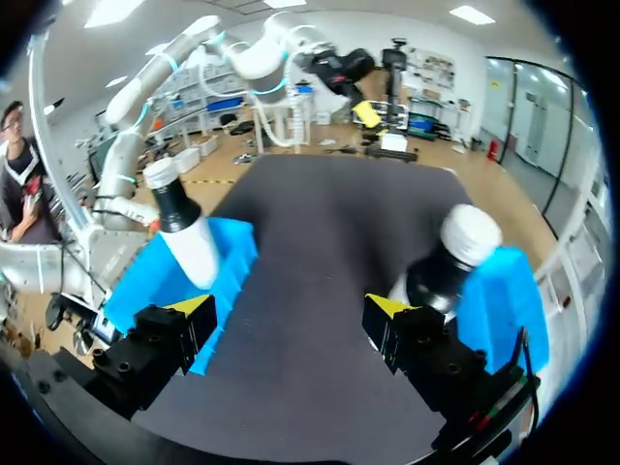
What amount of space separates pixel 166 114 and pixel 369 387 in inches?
146.87

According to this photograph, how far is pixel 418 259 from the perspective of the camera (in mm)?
311

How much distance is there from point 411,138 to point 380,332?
3811 mm

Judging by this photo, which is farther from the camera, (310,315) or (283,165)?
(283,165)

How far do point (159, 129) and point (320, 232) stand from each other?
2921 mm

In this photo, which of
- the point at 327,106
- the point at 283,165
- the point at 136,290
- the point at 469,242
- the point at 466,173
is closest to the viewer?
the point at 469,242

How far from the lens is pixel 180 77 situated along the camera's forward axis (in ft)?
10.693

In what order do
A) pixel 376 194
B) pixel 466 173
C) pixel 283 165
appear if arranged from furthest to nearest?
pixel 466 173 > pixel 283 165 > pixel 376 194

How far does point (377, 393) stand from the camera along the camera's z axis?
16.8 cm

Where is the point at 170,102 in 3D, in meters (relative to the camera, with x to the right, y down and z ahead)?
(-2.073, -2.010, 2.370)

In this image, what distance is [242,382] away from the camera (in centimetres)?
19.0

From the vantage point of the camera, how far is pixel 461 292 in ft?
0.370

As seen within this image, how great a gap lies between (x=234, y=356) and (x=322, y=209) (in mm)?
320

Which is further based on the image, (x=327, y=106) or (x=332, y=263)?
(x=327, y=106)

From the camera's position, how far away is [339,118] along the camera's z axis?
11.780 ft

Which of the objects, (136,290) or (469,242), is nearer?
(469,242)

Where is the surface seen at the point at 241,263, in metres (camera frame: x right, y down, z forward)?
(-0.083, 0.053, 0.288)

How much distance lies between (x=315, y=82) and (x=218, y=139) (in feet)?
6.998

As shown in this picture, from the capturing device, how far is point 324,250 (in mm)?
347

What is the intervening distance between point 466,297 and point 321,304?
0.732 feet

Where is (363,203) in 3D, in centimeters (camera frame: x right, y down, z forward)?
(14.3, -5.0, 43.3)

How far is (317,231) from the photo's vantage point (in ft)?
1.252

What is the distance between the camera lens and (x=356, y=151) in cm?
250.8
